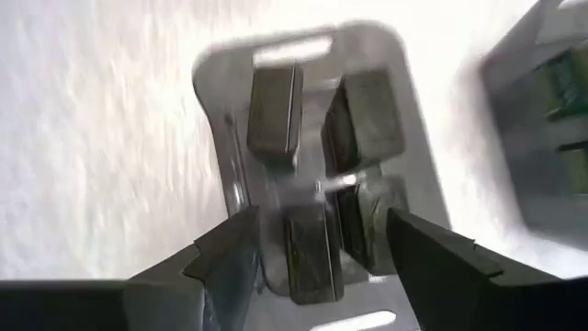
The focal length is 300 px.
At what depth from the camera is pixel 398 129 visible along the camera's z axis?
17.7 centimetres

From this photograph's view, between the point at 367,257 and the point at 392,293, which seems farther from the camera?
the point at 392,293

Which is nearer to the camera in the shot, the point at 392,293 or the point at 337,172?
the point at 392,293

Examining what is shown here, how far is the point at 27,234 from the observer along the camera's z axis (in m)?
0.257

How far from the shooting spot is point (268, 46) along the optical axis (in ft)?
0.634

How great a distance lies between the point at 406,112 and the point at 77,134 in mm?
281

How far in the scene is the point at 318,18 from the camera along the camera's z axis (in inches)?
11.05

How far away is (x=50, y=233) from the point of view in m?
0.258

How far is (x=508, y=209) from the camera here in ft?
0.857

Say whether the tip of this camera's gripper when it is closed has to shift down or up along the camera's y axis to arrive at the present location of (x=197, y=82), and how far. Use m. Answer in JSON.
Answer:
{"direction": "up", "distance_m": 0.073}

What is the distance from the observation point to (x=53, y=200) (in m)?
0.261

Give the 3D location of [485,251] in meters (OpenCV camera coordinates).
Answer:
(0.045, 0.020, 0.070)

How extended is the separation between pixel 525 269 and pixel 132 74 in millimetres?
312

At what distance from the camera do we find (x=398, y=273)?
0.314ft

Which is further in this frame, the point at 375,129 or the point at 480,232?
the point at 480,232

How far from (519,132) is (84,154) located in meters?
0.379

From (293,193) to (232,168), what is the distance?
58mm

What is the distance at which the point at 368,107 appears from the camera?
17.8 cm

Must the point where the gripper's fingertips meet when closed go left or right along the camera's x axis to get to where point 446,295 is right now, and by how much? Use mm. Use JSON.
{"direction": "right", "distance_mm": 25}

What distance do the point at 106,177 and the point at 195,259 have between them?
9.75 inches

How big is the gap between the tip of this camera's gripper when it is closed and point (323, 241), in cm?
6.8

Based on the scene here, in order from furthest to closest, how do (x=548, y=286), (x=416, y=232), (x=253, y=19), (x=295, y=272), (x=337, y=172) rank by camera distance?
(x=253, y=19) > (x=337, y=172) > (x=295, y=272) > (x=416, y=232) > (x=548, y=286)

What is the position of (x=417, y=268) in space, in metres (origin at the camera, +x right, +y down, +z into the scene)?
(0.034, 0.029, 0.084)

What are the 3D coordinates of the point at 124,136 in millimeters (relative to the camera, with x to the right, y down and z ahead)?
(-157, -28, 268)

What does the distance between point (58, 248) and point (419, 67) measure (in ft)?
1.188

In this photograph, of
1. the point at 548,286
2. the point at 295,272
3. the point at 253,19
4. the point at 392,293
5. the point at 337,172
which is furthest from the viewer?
the point at 253,19

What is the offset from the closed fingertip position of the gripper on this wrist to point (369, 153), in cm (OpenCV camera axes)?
(3.2, -2.7, 6.5)
